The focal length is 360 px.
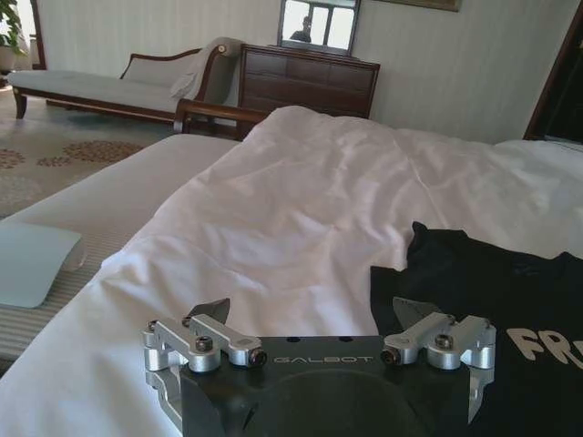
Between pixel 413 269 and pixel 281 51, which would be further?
pixel 281 51

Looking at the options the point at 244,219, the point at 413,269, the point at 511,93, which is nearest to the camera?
the point at 413,269

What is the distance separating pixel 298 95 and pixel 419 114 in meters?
1.233

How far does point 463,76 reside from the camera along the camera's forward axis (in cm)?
326.0

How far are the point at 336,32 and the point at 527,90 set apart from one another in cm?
181.6

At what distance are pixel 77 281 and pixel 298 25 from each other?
3.208m

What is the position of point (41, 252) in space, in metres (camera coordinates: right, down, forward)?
(-0.433, 0.051, 0.615)

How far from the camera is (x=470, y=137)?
11.339ft

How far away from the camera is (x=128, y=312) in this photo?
314 mm

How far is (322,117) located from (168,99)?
1883mm

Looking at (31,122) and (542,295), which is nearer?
(542,295)

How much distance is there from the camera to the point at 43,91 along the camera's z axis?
2989 millimetres

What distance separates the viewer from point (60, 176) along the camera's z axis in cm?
215.7

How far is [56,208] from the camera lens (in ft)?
2.889

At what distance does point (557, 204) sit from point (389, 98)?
2.802 metres

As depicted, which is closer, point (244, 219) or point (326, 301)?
point (326, 301)

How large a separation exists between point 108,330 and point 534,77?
13.017 ft

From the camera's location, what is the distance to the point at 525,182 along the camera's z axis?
40.21 inches

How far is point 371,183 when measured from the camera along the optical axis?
2.642ft

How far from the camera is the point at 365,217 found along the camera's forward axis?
24.97 inches

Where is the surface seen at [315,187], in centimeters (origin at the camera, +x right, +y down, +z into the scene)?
(4.8, -7.6, 75.7)

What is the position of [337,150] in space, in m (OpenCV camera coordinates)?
(0.132, -0.214, 1.062)

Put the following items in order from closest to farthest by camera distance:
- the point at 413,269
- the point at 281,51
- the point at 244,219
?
the point at 413,269 < the point at 244,219 < the point at 281,51
